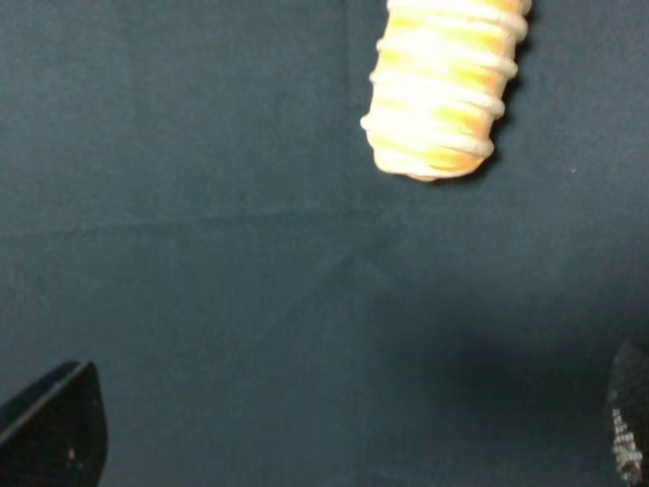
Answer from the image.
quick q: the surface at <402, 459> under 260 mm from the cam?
no

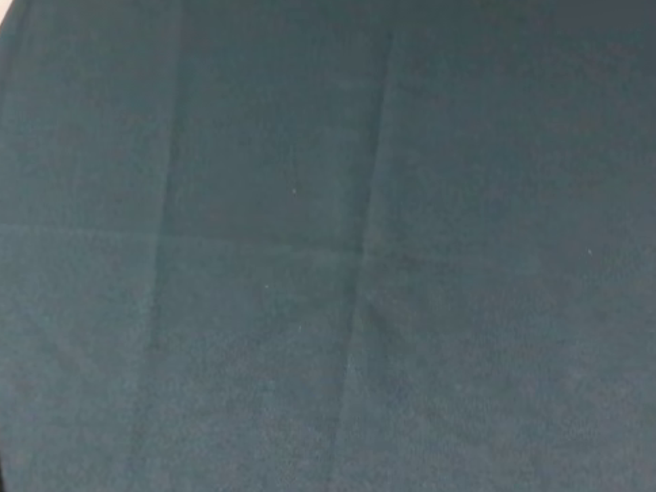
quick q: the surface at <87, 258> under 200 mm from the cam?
no

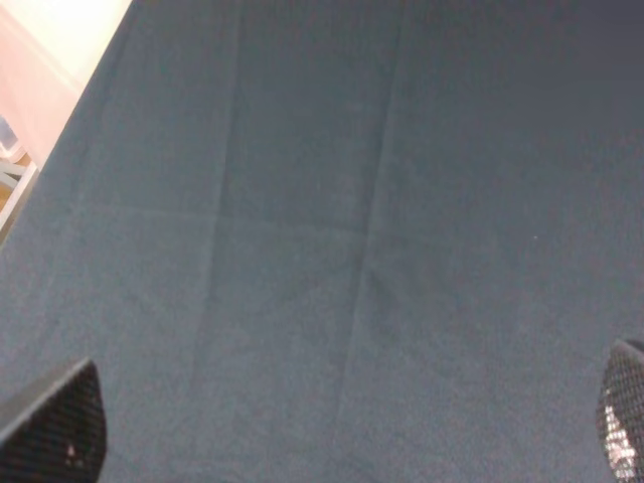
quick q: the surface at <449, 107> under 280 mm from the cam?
no

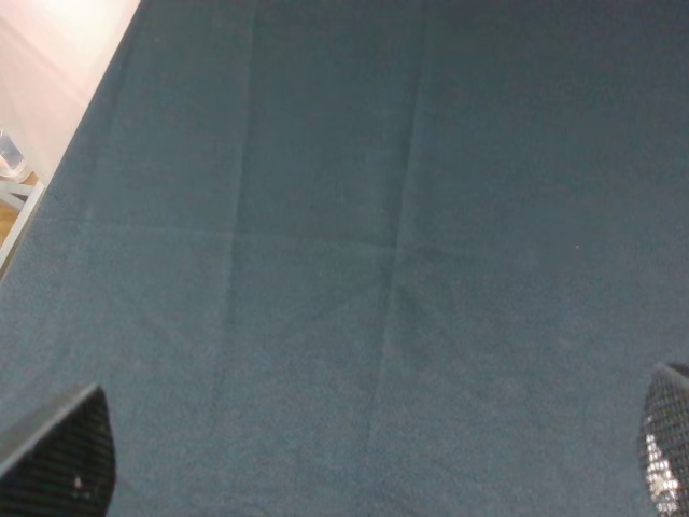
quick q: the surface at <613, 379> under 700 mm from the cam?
yes

